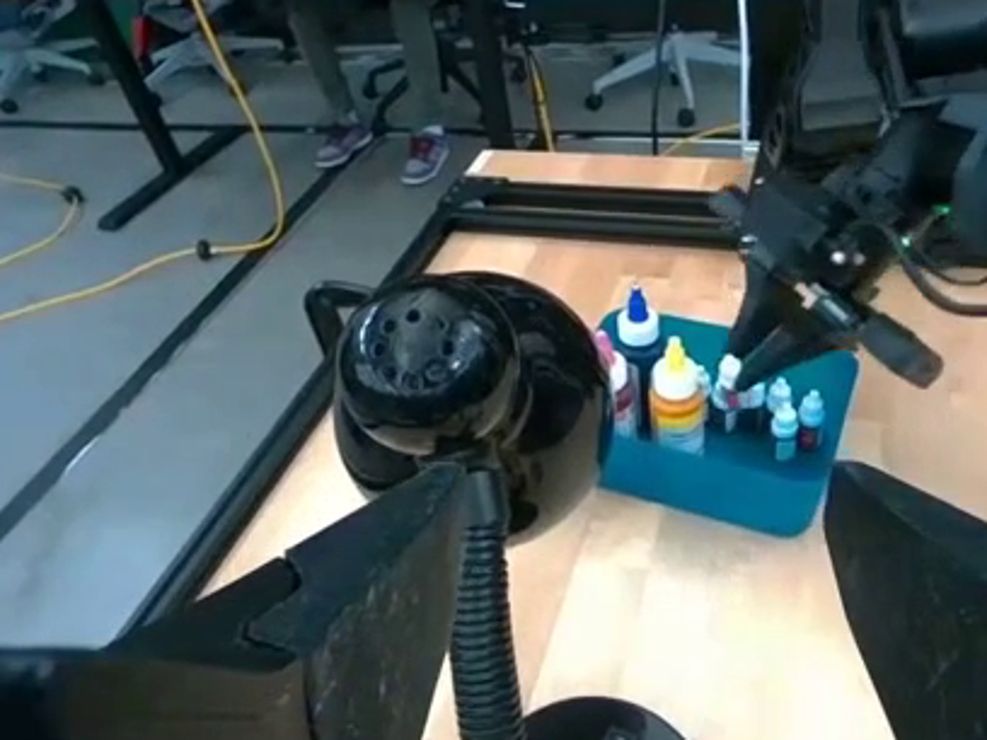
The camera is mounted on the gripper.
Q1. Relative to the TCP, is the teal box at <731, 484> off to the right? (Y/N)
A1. Y

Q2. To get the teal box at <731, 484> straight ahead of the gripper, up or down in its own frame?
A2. down

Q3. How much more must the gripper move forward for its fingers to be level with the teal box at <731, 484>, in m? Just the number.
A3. 0.343

